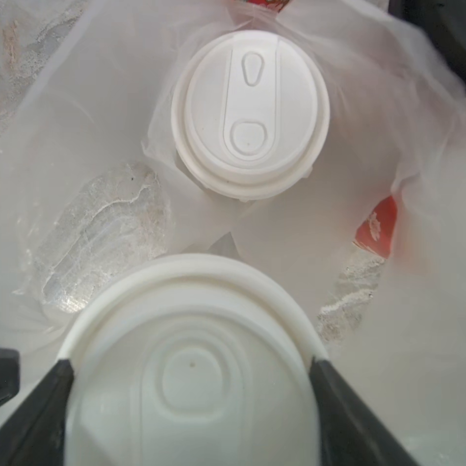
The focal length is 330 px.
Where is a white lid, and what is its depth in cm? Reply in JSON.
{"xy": [248, 93], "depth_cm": 18.1}
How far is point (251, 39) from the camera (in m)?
0.18
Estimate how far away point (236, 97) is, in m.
0.18
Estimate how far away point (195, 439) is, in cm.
8.3
